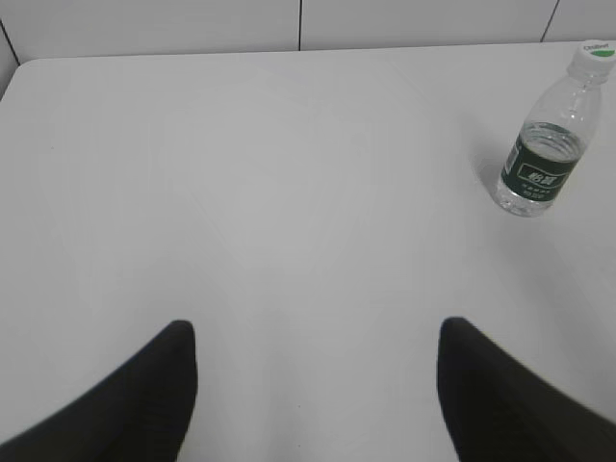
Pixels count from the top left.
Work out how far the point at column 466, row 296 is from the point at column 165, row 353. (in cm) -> 36.0
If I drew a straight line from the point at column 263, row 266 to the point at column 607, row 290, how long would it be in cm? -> 30.7
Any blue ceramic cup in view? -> No.
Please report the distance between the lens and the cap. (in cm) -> 40.2
